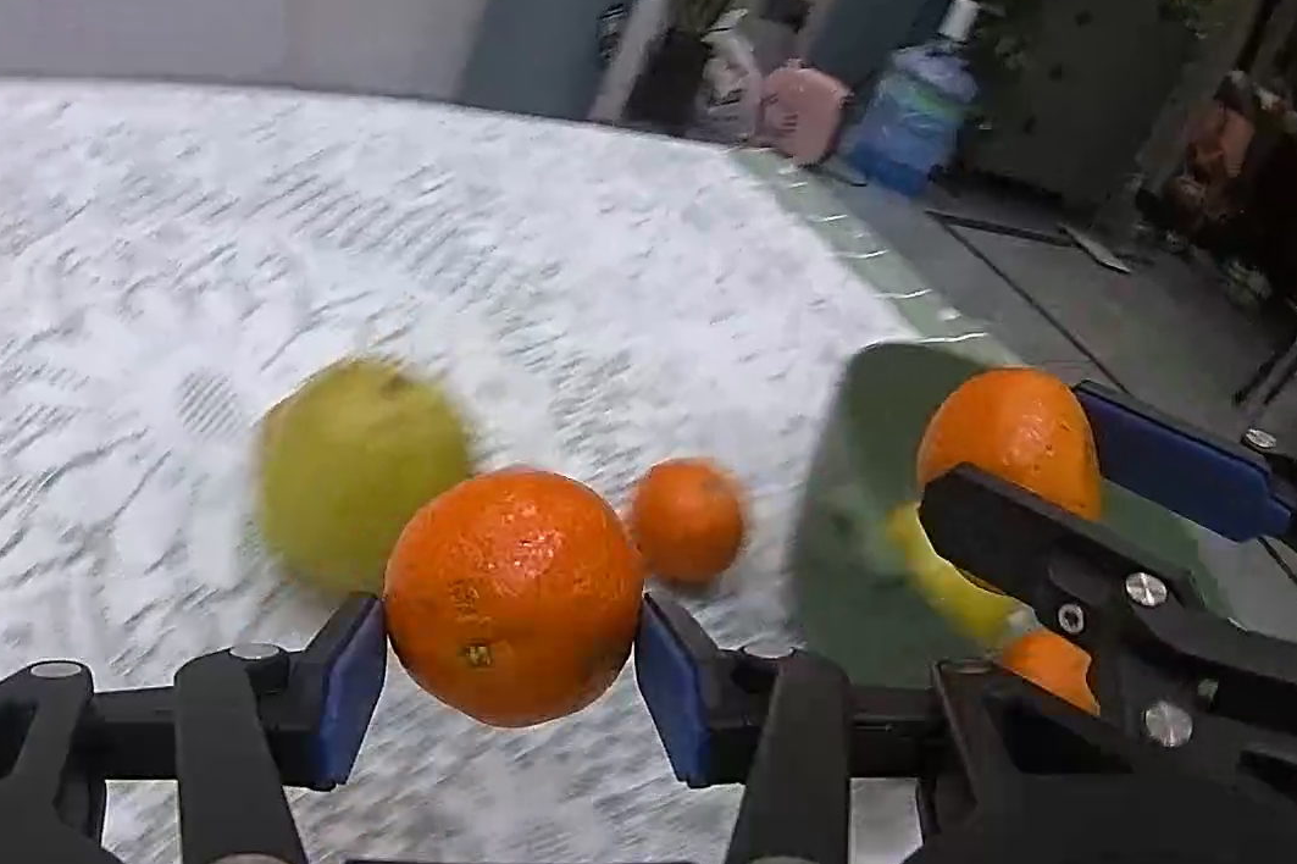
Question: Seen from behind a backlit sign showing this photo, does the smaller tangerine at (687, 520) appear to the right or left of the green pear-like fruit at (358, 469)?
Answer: left

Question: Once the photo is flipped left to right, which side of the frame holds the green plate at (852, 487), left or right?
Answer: left

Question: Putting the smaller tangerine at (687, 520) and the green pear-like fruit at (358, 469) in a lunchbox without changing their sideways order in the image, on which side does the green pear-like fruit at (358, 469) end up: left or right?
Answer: left

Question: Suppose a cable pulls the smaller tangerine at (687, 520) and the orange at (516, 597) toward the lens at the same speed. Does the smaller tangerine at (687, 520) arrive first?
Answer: no

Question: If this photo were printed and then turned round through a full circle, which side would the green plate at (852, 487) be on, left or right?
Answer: right

